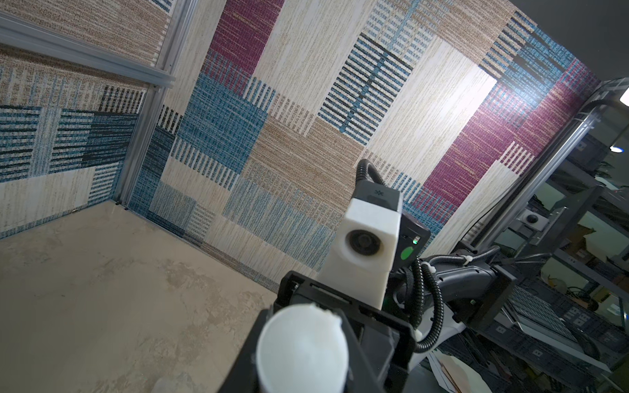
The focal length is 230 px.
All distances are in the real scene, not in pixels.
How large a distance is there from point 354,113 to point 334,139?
8.2 cm

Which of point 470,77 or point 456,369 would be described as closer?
point 470,77

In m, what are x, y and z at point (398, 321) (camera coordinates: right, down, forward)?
(0.057, 0.080, 0.163)

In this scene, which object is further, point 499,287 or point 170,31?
point 170,31

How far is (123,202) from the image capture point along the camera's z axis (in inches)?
27.10

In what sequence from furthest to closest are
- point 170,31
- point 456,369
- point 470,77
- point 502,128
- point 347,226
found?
point 456,369
point 502,128
point 470,77
point 170,31
point 347,226

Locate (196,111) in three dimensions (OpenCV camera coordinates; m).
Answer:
(-0.339, -0.227, 0.635)

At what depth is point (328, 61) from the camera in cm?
59.2

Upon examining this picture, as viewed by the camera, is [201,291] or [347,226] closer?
[347,226]

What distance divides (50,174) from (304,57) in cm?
63.3

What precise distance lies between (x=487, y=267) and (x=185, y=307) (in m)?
0.612

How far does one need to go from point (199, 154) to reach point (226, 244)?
0.282 meters

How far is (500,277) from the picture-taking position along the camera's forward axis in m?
0.396

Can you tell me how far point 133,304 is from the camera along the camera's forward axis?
45.4cm

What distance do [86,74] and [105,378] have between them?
0.524 metres

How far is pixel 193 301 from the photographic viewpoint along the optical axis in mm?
538

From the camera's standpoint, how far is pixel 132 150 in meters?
0.644

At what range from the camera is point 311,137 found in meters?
0.647

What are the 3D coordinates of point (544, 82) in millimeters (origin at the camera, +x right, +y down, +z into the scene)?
(583, -270, 613)

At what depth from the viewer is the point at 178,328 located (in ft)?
1.545

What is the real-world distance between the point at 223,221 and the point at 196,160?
0.636 ft

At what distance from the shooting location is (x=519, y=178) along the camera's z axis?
691 millimetres

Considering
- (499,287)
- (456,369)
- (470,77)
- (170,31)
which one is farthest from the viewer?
(456,369)
